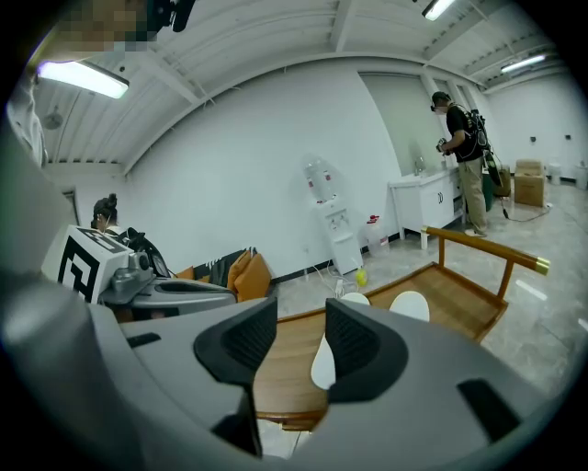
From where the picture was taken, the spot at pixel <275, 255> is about 1.78 metres away.
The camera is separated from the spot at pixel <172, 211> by 1.61 metres.
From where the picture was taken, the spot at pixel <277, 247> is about 1.76 metres away.
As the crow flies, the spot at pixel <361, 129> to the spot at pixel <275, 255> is 1.95 metres.
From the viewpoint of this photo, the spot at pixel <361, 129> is 1.38 metres away.
